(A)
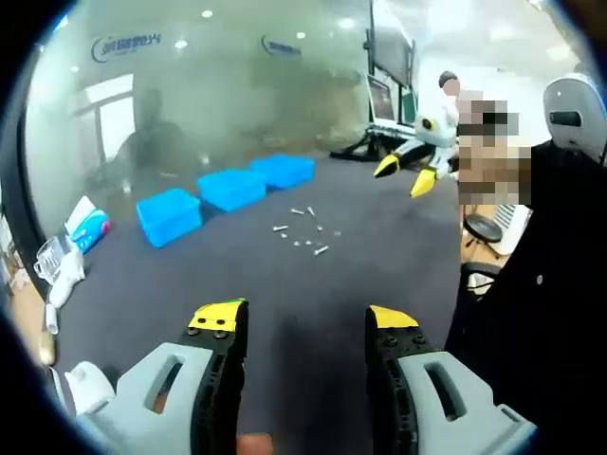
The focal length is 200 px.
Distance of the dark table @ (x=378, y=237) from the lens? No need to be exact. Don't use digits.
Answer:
Thirty-one centimetres.
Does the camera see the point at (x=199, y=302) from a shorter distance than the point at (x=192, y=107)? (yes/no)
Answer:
Yes.
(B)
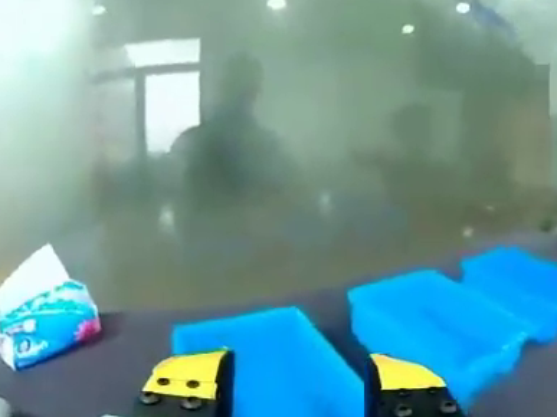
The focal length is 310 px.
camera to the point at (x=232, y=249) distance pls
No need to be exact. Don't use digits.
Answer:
Forty-one centimetres.
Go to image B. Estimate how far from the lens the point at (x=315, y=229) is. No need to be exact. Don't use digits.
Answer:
Forty-four centimetres.
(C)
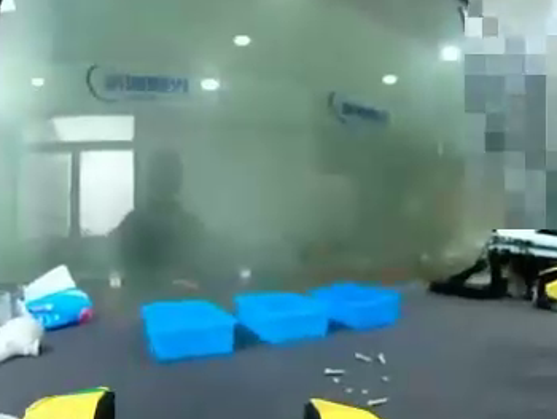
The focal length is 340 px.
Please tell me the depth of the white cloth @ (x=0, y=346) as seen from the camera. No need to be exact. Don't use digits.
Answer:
Thirty-two centimetres.
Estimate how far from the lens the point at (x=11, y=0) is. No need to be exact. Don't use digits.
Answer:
Fifty-five centimetres.
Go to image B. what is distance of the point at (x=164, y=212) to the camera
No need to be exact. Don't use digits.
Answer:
Thirty-seven centimetres.
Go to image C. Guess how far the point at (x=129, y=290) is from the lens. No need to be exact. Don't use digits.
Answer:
Sixty-seven centimetres.
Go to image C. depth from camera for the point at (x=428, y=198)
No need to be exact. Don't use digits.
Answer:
One hundred eleven centimetres.
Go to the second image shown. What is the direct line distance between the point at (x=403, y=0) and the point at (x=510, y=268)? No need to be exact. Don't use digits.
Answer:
Forty-seven centimetres.
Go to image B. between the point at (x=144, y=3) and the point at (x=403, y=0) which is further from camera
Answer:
The point at (x=403, y=0).
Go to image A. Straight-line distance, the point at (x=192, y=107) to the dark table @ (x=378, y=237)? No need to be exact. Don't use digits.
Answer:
Sixty-three centimetres.
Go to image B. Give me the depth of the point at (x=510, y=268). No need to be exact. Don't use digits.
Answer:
Thirty-four centimetres.
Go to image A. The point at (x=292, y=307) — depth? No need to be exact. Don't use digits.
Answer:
Twenty centimetres.
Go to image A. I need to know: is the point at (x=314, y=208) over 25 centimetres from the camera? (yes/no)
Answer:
Yes.
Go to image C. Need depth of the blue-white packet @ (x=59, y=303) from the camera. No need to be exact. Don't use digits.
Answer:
Fifty-one centimetres.
